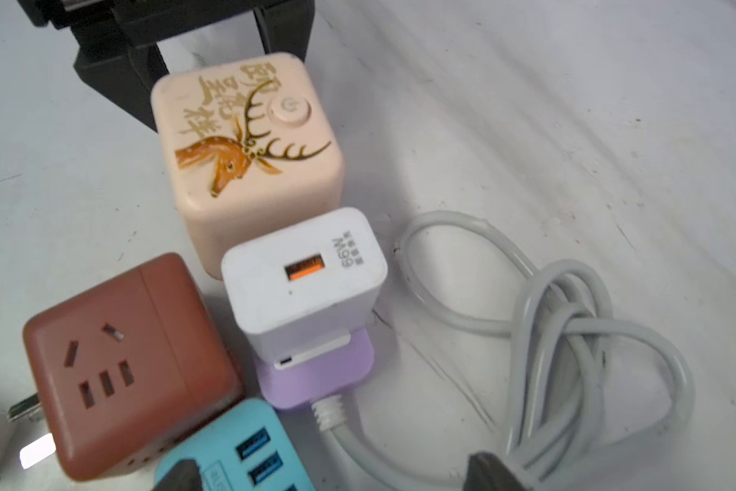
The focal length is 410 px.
Query: Facing the camera, which way do I nudge the brown cube socket located at <127, 363> so it gets nearer the purple socket located at <325, 372>, my right or left?
A) right
B) left
Result: B
Query: If someone said the camera shows the brown cube socket located at <127, 363> on the gripper's left, would you agree or disagree?
A) disagree
B) agree
Result: B
